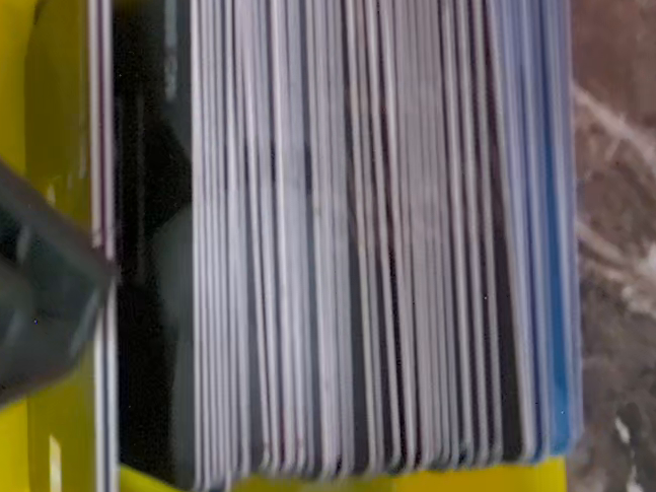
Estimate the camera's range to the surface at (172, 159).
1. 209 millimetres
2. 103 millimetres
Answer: 2
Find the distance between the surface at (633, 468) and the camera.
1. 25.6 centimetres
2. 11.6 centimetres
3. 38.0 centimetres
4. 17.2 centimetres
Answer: 4
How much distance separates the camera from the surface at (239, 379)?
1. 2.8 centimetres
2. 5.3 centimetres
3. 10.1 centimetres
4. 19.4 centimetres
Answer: 3
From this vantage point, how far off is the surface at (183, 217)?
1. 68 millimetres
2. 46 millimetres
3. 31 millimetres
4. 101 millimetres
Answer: 4
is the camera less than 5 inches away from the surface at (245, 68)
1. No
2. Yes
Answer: 2
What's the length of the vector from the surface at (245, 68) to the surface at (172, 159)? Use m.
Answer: 0.017 metres
